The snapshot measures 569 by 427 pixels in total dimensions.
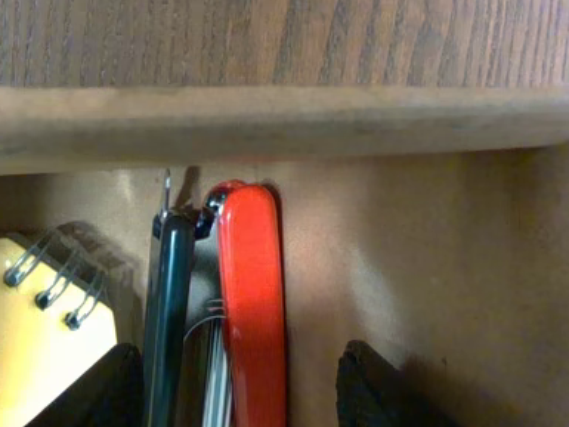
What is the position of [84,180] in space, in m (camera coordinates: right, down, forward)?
(-0.053, -0.009, 0.122)

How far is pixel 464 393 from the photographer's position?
0.253 ft

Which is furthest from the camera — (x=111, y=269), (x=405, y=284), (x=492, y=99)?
(x=111, y=269)

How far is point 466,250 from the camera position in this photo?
0.075 m

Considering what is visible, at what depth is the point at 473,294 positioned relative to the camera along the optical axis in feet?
0.245

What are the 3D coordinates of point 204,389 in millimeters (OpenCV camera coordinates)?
(-20, 45, 121)

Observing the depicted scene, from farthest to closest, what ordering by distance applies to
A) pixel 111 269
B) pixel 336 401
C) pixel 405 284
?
1. pixel 111 269
2. pixel 336 401
3. pixel 405 284

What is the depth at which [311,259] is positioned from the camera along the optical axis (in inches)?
4.36

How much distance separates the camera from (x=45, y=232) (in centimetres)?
11.7

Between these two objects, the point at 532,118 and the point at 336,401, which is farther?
the point at 336,401

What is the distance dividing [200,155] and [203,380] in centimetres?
8.2

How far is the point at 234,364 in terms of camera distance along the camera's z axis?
4.59 inches

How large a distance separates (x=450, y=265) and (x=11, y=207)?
4.00 inches

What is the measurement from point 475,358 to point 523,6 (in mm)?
160

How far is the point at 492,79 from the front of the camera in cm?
18.2

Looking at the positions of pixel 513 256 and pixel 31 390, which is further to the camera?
pixel 31 390

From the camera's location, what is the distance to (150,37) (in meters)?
0.127

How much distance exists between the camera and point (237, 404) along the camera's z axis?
0.118 m

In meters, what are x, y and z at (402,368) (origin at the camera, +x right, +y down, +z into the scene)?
(0.021, 0.028, 0.088)

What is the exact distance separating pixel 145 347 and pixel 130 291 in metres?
0.017

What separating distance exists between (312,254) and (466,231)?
0.137ft

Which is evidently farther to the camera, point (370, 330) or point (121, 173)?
point (121, 173)

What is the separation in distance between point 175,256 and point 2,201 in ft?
0.150
